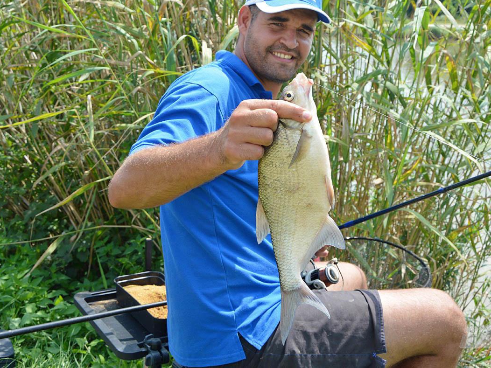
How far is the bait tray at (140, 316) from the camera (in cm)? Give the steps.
Edges: (155, 271), (155, 336)
Physical size ≈ 26.6 cm
Size in the image = 336 − 271 = 65 px
Focal length ≈ 610 px
Depth = focal length × physical size ÷ size in the image = 610 × 26.6 ÷ 65 = 249.6 cm
